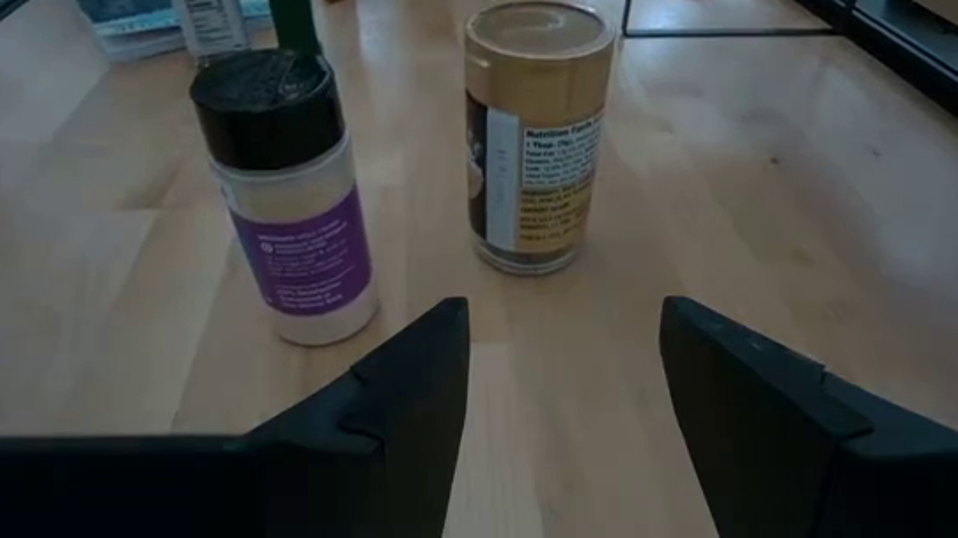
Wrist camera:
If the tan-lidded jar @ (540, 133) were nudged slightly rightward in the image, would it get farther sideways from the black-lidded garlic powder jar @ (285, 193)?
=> yes
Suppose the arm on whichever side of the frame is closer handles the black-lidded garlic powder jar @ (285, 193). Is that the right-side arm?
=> no
